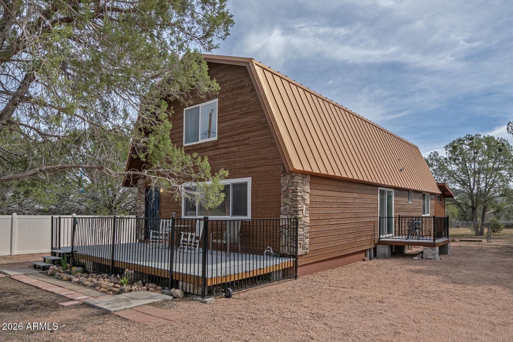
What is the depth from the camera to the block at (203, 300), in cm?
582.0
